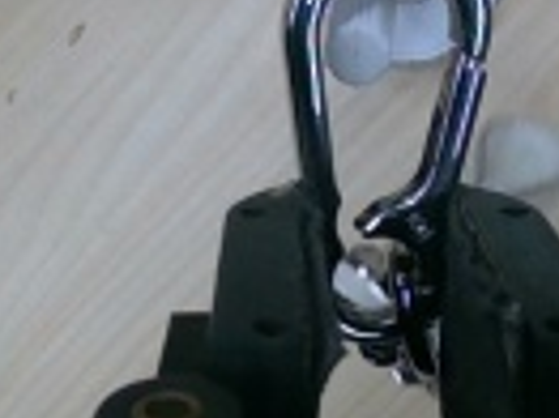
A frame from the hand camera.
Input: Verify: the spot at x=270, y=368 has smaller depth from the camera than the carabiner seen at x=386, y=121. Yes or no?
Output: yes
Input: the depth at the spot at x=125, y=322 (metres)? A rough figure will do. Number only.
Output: 0.33
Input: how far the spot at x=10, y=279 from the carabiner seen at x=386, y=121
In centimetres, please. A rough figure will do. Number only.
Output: 15
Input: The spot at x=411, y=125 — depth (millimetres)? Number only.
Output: 313
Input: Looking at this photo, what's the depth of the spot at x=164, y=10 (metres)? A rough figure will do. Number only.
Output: 0.32
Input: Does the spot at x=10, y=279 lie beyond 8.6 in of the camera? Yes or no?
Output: yes
